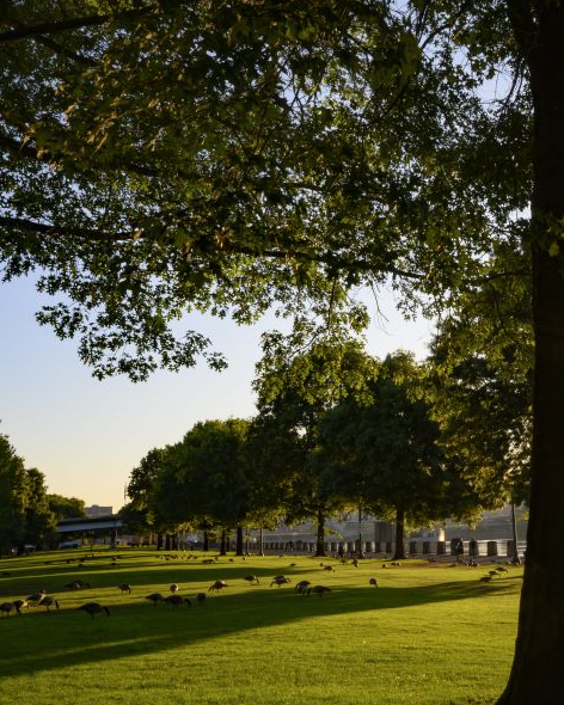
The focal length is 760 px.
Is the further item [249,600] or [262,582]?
[262,582]

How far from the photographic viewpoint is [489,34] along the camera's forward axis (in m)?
10.3

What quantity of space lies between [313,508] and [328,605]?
132 ft

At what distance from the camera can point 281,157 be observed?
1106cm

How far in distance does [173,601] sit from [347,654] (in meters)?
10.0

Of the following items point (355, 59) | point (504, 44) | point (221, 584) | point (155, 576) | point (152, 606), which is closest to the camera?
point (355, 59)

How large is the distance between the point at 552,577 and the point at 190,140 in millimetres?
6655

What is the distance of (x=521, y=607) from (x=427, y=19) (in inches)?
300

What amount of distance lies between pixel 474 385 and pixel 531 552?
2528 centimetres

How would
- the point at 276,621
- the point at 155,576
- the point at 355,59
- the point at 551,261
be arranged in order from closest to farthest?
1. the point at 355,59
2. the point at 551,261
3. the point at 276,621
4. the point at 155,576

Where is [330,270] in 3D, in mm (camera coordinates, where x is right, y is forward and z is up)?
(558, 8805, 943)

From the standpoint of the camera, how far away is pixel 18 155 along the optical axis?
13.5m

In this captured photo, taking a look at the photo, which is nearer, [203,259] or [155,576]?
[203,259]

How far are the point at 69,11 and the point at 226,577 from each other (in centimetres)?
3267

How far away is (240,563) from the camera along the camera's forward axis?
5764 centimetres

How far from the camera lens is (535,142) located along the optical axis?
9.20 meters

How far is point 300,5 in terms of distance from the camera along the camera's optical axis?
6633 millimetres

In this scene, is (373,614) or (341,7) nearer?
(341,7)

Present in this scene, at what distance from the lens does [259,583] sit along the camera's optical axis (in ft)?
116

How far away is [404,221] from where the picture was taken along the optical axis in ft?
26.6

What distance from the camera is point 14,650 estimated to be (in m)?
16.8

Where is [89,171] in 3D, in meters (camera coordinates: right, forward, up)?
(-3.38, 13.39, 3.17)

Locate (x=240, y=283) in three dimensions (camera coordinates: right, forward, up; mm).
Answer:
(-873, 16191, 1455)
